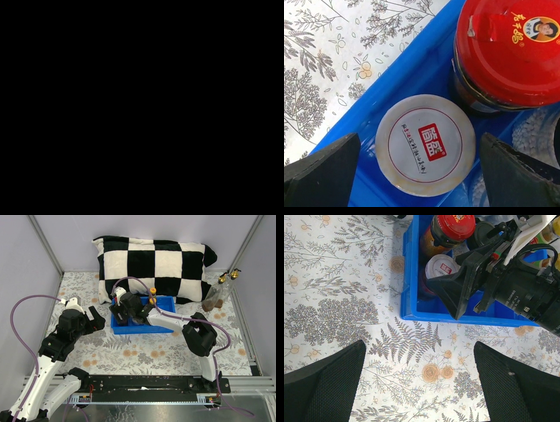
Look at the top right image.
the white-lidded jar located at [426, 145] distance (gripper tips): 7 mm.
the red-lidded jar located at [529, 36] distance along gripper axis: 12 mm.
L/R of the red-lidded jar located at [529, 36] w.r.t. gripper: Right.
